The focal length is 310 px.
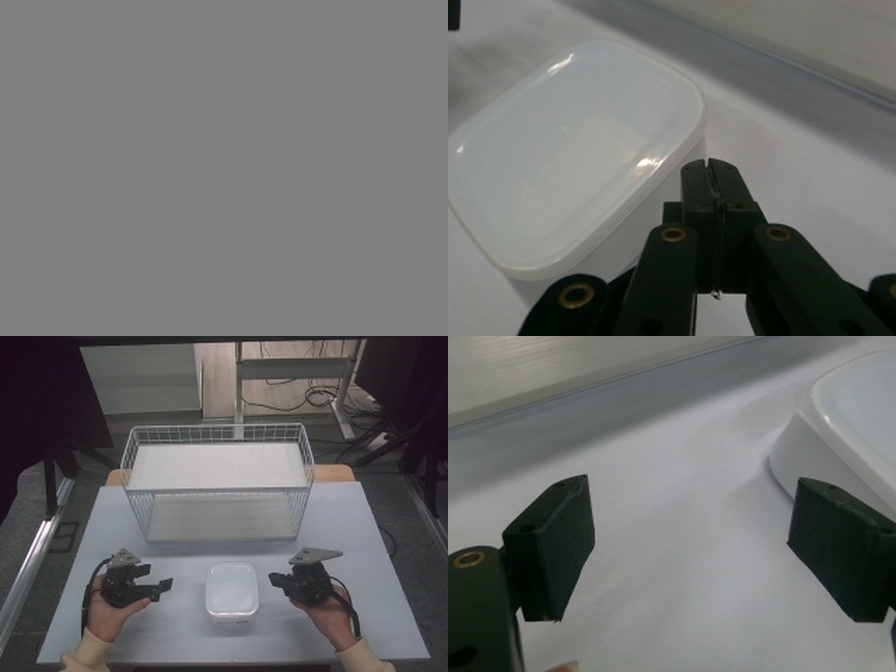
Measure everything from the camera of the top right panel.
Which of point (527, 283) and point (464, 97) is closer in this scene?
point (527, 283)

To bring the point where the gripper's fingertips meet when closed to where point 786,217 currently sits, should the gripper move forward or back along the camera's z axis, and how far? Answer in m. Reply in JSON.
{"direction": "forward", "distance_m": 0.063}

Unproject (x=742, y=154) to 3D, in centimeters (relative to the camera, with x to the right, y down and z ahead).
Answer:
(4.8, -0.9, 20.3)

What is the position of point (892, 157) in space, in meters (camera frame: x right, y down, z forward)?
(0.135, -0.006, 0.181)

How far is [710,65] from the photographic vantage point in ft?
0.832

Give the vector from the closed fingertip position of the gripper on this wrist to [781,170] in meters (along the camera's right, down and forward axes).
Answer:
(0.058, -0.005, 0.079)

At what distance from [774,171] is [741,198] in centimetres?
11.8

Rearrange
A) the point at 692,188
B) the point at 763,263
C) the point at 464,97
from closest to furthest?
the point at 763,263 → the point at 692,188 → the point at 464,97

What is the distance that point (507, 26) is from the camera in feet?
1.136

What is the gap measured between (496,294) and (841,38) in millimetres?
291

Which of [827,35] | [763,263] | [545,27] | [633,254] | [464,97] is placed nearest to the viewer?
[763,263]

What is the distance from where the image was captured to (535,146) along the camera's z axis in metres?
0.153

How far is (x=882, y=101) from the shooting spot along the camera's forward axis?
19.8cm

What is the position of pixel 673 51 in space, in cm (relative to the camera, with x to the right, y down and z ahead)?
(0.1, -10.5, 27.2)

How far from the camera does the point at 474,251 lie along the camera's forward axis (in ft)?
0.666

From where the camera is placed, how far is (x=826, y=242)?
0.164 meters

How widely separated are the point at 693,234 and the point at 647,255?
1.3 centimetres

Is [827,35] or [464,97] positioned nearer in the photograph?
[827,35]

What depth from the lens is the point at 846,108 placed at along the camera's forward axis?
0.673 feet

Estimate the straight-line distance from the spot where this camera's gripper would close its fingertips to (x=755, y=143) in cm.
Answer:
10.6

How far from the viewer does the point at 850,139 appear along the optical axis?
19.3 centimetres

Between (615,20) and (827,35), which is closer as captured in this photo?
(827,35)

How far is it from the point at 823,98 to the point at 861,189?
0.073 metres

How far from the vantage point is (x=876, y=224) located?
163 mm

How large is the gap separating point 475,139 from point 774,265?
0.556ft

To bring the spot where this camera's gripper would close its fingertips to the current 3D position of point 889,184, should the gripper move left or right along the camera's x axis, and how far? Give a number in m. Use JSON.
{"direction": "right", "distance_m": 0.115}

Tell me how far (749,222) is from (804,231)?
109 mm
